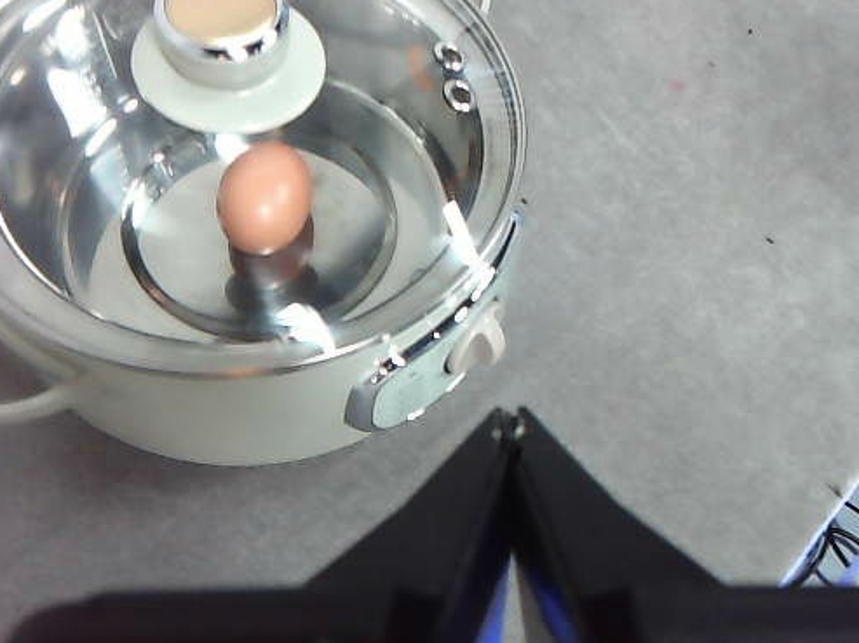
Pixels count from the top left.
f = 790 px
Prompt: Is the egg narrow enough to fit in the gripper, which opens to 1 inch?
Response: no

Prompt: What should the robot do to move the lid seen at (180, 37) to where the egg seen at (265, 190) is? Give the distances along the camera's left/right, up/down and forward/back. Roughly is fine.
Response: 0 inches right, then 2 inches down, then 3 inches forward

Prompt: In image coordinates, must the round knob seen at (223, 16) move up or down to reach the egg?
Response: down

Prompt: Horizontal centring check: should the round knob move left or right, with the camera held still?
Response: right

